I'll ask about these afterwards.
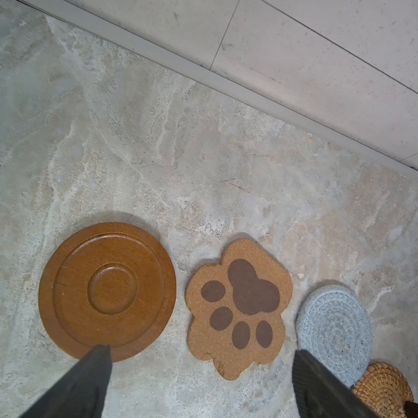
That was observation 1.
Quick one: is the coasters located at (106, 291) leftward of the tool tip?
Yes.
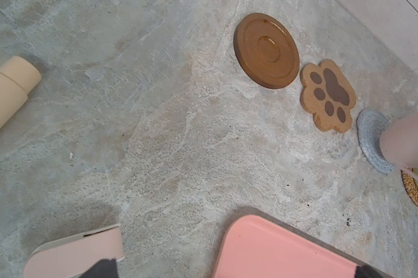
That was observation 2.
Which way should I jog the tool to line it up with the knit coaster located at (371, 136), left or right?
Right.
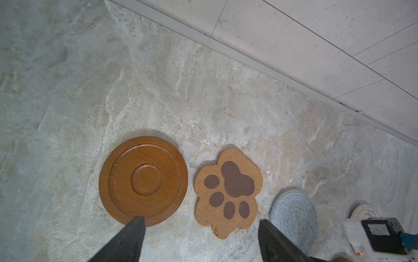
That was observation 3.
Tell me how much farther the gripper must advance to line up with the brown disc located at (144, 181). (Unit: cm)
8.7 cm.
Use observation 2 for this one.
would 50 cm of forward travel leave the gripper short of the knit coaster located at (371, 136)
No.
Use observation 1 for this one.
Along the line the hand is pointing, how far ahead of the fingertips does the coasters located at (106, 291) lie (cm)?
9.1 cm.
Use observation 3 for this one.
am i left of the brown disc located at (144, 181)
No.
